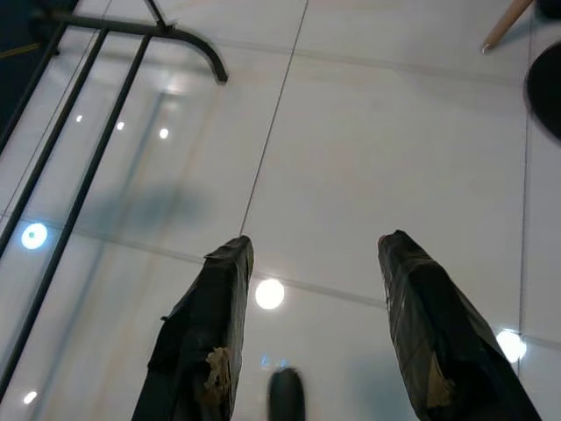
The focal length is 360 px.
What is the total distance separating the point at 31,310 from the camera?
61.7 centimetres

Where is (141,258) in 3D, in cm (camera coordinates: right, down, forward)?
(-28.5, 10.6, 72.4)

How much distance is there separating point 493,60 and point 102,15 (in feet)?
3.15

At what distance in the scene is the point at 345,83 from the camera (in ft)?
2.63

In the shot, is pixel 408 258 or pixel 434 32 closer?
pixel 408 258

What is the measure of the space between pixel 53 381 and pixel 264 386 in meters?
0.39

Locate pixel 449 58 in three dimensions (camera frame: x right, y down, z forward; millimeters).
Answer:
(381, -335, 806)

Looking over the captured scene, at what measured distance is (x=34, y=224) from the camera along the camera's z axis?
0.76m

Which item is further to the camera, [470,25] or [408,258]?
[470,25]

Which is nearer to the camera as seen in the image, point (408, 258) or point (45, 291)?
point (408, 258)

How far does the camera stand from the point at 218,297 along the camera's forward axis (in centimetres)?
7.2

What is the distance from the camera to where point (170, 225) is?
740mm

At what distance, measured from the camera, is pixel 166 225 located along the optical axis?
2.433 feet

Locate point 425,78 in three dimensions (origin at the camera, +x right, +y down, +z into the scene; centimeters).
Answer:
(32.3, -28.5, 79.4)

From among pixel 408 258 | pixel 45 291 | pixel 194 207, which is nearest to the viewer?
pixel 408 258

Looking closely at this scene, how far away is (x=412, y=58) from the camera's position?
0.81 m

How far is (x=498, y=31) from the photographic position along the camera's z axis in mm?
761

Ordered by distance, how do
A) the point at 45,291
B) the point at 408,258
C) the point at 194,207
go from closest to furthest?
1. the point at 408,258
2. the point at 45,291
3. the point at 194,207

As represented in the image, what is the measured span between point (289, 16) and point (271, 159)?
0.40 m

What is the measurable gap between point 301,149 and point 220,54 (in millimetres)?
332

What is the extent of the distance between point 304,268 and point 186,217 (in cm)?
27.0

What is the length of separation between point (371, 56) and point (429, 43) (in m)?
0.14

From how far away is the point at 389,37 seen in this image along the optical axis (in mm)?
834
